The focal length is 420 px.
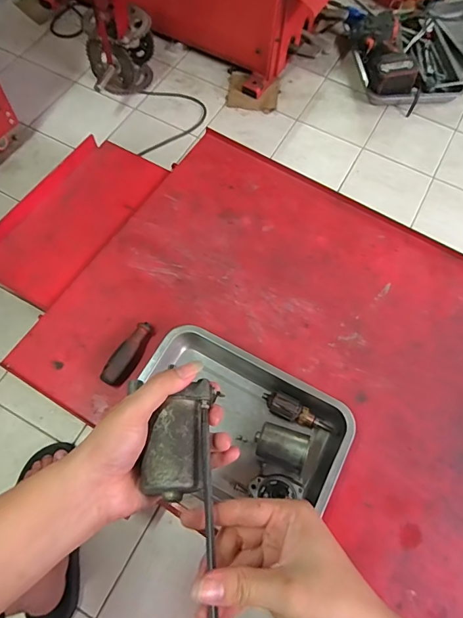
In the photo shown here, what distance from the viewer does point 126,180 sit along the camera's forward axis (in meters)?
0.81

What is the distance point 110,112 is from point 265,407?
919 mm

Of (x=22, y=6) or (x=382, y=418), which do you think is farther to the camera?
(x=22, y=6)

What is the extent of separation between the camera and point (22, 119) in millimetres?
1093

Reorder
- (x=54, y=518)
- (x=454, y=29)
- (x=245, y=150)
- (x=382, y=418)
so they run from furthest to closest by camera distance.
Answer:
1. (x=454, y=29)
2. (x=245, y=150)
3. (x=382, y=418)
4. (x=54, y=518)

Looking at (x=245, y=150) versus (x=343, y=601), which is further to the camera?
(x=245, y=150)

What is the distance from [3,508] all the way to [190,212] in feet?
1.95

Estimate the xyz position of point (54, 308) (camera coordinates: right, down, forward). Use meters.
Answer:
(-0.292, -0.001, 0.697)

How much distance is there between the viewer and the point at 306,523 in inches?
11.83

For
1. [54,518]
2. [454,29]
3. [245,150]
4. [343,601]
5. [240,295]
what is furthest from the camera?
[454,29]

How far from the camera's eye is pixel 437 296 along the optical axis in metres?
0.74

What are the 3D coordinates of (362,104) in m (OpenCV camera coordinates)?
(0.360, -0.562, 1.167)

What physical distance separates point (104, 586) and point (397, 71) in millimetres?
1309

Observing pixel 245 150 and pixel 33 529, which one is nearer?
pixel 33 529

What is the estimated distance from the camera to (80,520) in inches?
11.87

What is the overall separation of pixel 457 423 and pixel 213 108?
0.96m

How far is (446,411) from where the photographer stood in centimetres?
65.1

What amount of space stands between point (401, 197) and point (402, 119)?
26.2 cm

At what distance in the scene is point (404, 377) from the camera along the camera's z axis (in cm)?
67.7

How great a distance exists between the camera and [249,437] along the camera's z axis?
2.047 ft

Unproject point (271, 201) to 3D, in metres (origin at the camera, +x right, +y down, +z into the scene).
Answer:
(0.076, -0.203, 0.798)

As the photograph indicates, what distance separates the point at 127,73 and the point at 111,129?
144 mm

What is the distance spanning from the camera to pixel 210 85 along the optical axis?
1196mm
